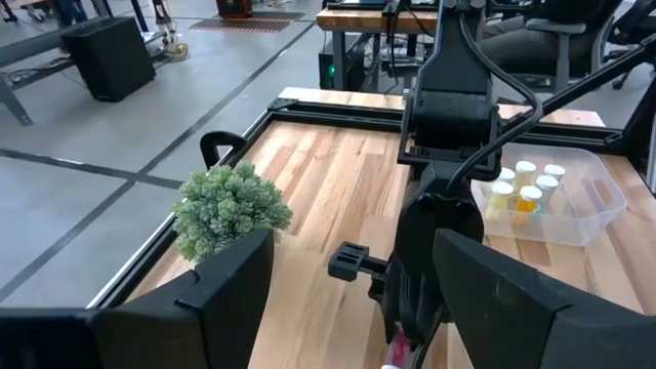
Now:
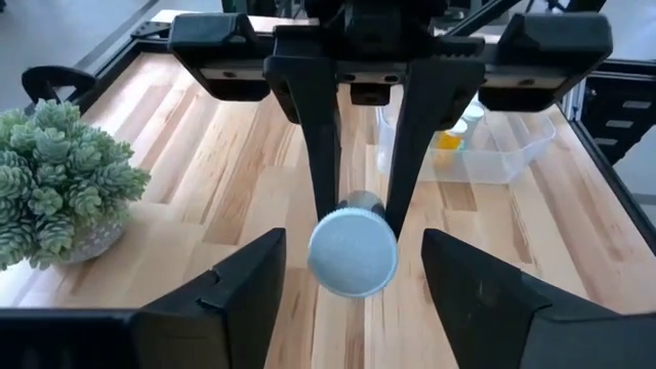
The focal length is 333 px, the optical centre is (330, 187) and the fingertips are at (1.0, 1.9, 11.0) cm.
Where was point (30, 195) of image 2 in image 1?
[237, 219]
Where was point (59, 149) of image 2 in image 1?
[252, 191]
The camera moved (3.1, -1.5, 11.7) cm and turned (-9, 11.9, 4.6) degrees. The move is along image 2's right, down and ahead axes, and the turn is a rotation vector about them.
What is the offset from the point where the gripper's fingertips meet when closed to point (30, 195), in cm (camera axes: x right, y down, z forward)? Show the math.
Same point in image 1: (237, 219)
Lens distortion: small
Without the rotation = (237, 219) rotated by (9, -11.9, -4.6) degrees = (158, 178)
Parallax in x = 158 - 30 = 128 px
Pixels from centre = 158 - 330 = -172 px
Depth = (focal length * move right - pixels from centre * move ahead) / parallax = (333 * 3.1 - (-172) * 11.7) / 128 = (1032.3 - (-2012.4)) / 128 = 3044.7 / 128 = 23.8 cm
Right of the camera ≈ -21.7 cm
Down from the camera ≈ 0.6 cm
From the fingertips = (right, down, depth) - fingertips = (-21.7, 0.6, 23.8) - (1.0, 1.9, 11.0) = (-22.7, -1.3, 12.8) cm
Between the fingers? no
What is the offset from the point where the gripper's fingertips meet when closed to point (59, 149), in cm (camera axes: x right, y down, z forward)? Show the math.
Same point in image 1: (252, 191)
Lens distortion: small
Without the rotation = (252, 191) rotated by (9, -11.9, -4.6) degrees = (171, 146)
Parallax in x = 171 - 59 = 112 px
Pixels from centre = 171 - 330 = -159 px
Depth = (focal length * move right - pixels from centre * move ahead) / parallax = (333 * 3.1 - (-159) * 11.7) / 112 = (1032.3 - (-1860.3)) / 112 = 2892.6 / 112 = 25.8 cm
Right of the camera ≈ -21.2 cm
Down from the camera ≈ -3.0 cm
From the fingertips = (right, down, depth) - fingertips = (-21.2, -3.0, 25.8) - (1.0, 1.9, 11.0) = (-22.2, -4.9, 14.8) cm
Between the fingers? no
